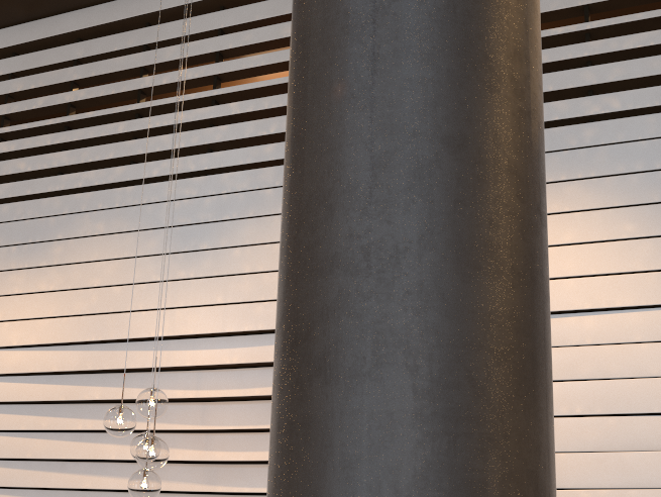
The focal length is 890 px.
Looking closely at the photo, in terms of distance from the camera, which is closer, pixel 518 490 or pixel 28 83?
pixel 518 490

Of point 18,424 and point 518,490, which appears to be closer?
point 518,490

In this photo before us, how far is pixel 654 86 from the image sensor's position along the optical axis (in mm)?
4938

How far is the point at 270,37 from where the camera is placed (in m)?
5.93

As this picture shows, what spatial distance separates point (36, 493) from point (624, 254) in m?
3.87

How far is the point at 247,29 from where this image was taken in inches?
242

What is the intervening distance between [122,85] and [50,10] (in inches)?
36.7

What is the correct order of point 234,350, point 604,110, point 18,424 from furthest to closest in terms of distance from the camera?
point 18,424 > point 234,350 > point 604,110

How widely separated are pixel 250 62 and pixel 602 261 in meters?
2.66

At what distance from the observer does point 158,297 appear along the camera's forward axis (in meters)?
5.02

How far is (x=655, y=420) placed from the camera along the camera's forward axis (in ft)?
13.9

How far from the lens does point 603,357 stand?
442 centimetres

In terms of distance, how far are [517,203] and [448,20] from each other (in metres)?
0.26

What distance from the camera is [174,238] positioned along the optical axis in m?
5.59

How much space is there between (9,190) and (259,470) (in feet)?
8.84

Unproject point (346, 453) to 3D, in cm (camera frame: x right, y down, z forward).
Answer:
(2, 24, 101)

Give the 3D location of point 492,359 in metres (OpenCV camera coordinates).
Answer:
(0.19, 0.13, 1.05)

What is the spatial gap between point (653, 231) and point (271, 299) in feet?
6.93

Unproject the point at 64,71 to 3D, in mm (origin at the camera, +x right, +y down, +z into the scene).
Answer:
(-1939, -1282, 6537)

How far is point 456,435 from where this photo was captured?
1004 millimetres

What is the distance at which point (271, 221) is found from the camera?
5377mm

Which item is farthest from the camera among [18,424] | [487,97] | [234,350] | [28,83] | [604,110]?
[28,83]

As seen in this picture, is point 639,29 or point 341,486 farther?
point 639,29
